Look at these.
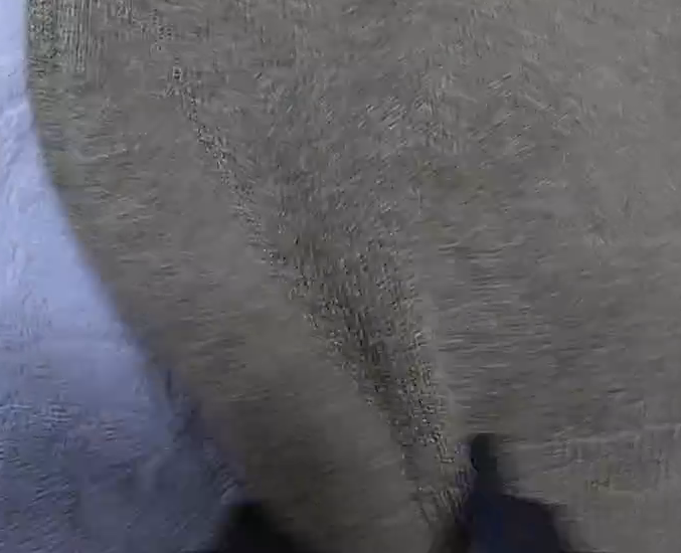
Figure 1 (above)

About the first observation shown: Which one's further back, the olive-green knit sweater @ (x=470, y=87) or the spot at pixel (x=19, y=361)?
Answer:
olive-green knit sweater @ (x=470, y=87)
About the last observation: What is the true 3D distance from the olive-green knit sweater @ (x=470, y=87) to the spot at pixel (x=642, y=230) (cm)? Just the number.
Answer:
5.9
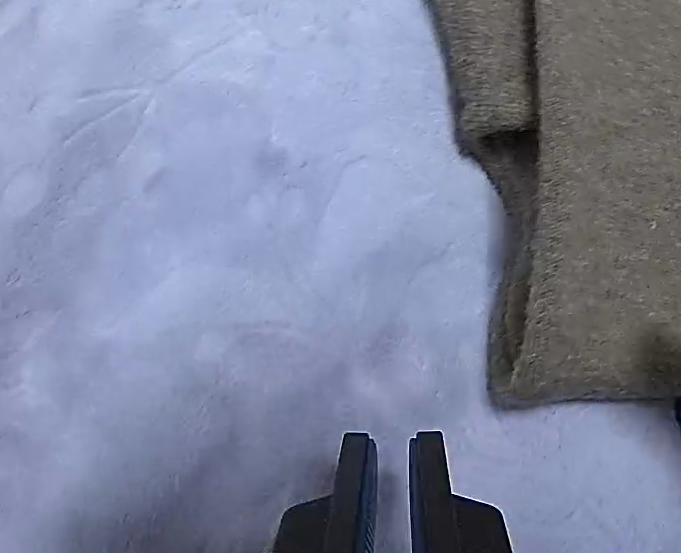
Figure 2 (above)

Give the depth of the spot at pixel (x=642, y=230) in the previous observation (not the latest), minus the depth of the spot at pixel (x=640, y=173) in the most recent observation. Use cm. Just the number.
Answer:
-4.0
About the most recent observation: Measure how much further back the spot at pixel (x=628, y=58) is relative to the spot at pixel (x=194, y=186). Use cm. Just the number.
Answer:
3.2
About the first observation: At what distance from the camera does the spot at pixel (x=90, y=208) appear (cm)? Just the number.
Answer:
11.6
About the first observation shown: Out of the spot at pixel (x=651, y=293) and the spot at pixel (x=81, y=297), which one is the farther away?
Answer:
spot at pixel (x=651, y=293)
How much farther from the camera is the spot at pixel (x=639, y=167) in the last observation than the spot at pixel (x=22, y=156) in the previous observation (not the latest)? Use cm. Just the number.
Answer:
7.3
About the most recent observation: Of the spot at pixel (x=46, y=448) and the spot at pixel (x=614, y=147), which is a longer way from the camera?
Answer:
spot at pixel (x=614, y=147)
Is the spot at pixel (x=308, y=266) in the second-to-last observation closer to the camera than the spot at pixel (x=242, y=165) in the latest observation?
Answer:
yes
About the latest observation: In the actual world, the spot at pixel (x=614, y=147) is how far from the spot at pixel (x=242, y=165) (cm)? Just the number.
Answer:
12.0
